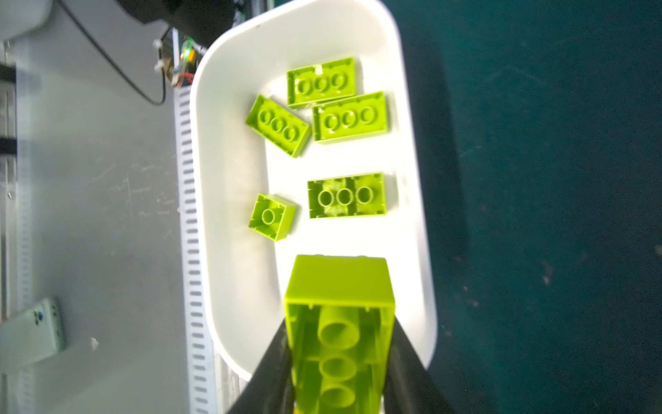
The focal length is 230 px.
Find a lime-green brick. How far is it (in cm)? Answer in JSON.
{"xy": [339, 295], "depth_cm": 7.2}
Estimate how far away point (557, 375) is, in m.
0.162
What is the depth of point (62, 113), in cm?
35.3
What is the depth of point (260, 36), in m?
0.183
